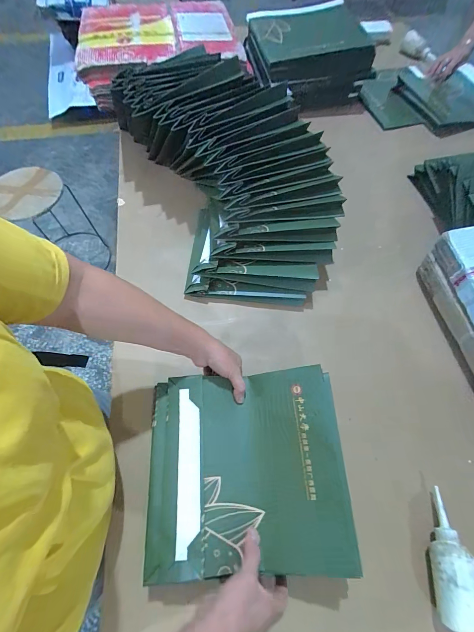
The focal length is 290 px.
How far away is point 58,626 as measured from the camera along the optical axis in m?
0.311

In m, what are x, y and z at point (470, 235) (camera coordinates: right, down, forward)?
(0.474, -0.163, 0.585)

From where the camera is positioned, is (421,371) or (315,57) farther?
(315,57)

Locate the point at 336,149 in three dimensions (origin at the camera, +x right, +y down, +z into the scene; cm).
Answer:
(34.5, -57.9, 100.3)

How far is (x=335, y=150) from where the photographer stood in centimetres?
100.3

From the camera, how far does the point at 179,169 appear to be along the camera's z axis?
755mm

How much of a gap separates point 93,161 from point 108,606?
77.92 inches

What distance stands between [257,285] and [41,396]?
460 millimetres

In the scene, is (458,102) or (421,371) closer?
(421,371)

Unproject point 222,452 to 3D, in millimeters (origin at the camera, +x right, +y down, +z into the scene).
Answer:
(-23, 223, 469)

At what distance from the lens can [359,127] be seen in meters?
0.976

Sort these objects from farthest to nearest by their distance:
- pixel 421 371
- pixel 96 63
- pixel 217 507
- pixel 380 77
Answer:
pixel 380 77, pixel 96 63, pixel 421 371, pixel 217 507

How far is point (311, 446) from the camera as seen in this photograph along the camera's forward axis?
16.84 inches

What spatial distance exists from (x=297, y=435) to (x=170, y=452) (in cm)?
19.8

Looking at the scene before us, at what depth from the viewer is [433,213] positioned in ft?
2.415

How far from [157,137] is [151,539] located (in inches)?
31.44

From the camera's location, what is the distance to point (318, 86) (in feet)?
2.903

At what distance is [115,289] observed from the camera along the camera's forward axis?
0.368m

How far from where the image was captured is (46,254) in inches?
11.17

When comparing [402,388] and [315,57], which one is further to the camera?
[315,57]

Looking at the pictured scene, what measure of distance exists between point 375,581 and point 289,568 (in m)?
0.187

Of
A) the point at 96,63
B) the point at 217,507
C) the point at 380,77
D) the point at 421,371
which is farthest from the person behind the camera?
the point at 380,77

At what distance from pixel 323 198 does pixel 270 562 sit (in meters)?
0.634
